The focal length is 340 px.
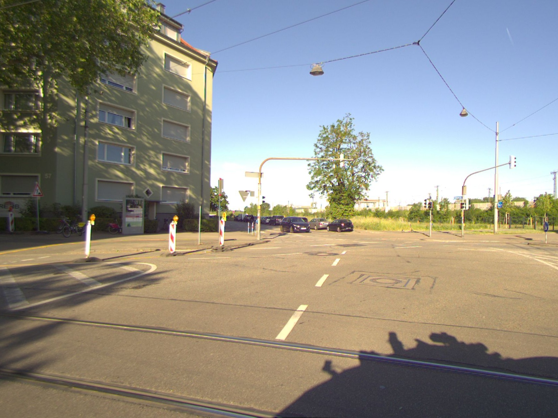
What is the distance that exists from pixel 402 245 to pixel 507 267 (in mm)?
5663

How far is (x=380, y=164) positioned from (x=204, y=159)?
28.4 metres

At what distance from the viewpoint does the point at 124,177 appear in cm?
2911

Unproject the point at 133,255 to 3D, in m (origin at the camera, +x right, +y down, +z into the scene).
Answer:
(-4.88, 1.52, 11.90)

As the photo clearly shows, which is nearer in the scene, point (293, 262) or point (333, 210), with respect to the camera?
point (293, 262)

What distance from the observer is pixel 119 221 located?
2312 cm

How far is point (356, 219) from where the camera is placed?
4199 centimetres

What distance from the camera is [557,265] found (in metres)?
9.36

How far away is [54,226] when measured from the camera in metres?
21.9

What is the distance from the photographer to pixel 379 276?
8.03m

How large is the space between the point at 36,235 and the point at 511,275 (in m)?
20.6

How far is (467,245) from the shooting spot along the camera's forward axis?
575 inches

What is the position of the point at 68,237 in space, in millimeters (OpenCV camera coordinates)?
(-10223, 1341, 17454)

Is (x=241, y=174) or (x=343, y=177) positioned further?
(x=343, y=177)

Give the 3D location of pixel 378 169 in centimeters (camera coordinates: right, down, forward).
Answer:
(1539, -588, 5221)

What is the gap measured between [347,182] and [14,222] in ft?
122

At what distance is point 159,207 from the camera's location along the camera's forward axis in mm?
31514

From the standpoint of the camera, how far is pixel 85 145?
86.5 ft

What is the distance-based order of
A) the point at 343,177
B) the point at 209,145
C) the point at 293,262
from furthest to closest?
1. the point at 343,177
2. the point at 209,145
3. the point at 293,262

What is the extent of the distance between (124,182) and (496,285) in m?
28.4

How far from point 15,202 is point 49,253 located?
50.7ft

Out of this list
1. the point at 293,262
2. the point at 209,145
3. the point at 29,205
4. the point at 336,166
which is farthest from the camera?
the point at 336,166

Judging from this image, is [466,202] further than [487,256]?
Yes
